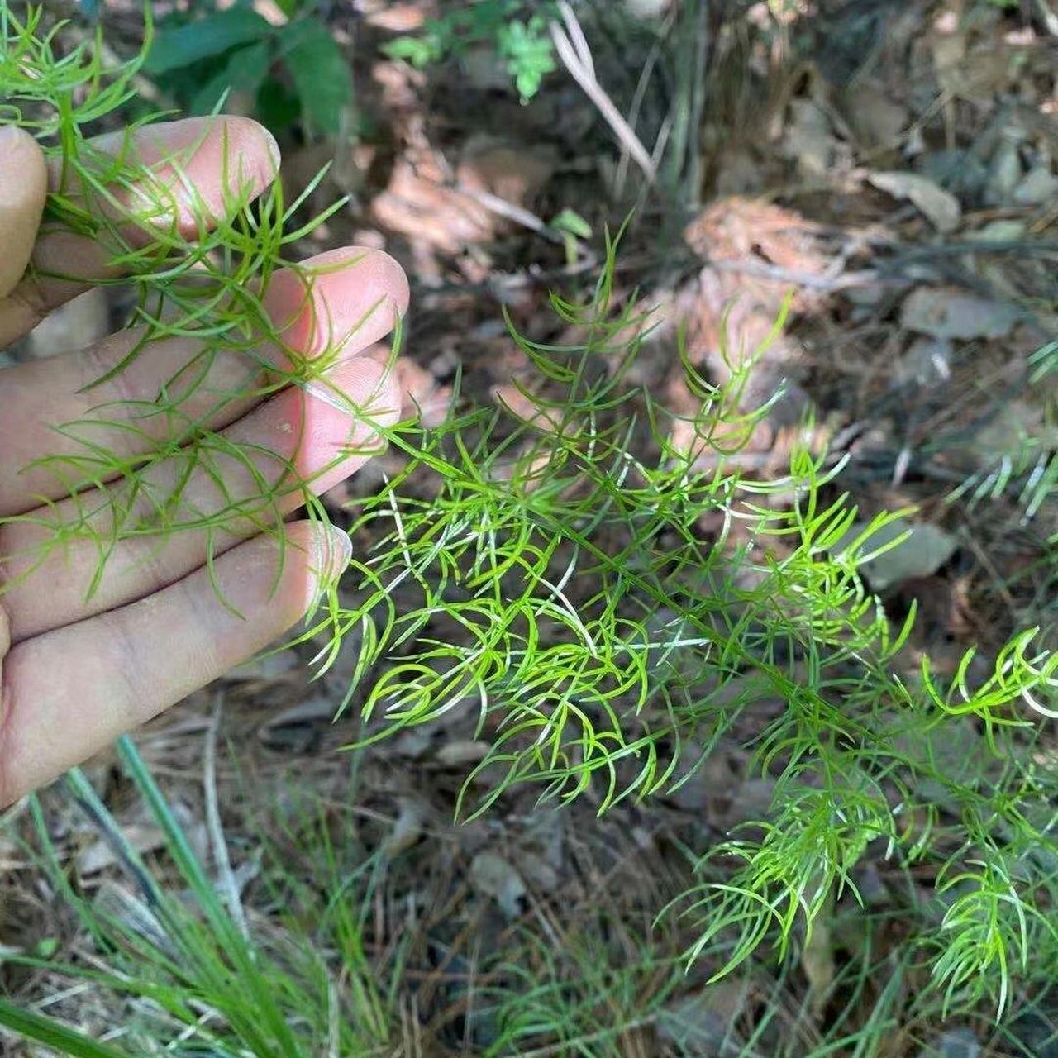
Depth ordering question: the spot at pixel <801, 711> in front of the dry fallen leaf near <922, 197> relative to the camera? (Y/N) Y
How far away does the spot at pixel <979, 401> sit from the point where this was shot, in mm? 767 mm
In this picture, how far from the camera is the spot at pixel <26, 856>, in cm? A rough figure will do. 71 cm
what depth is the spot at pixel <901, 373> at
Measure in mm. 785 mm
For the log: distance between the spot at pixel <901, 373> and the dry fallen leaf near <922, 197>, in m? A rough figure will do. 0.10 m
